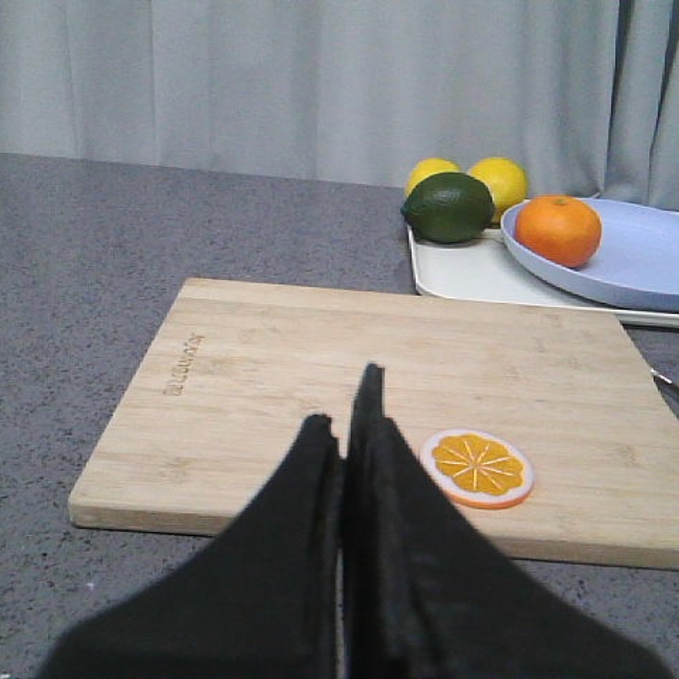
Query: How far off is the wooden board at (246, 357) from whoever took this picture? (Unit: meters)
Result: 0.438
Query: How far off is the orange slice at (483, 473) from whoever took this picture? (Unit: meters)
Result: 0.353
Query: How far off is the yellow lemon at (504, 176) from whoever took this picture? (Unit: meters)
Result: 0.707
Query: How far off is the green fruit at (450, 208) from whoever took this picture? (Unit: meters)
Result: 0.639
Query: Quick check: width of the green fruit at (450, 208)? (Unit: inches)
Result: 3.4
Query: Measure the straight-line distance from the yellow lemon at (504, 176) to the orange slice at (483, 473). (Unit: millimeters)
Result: 425
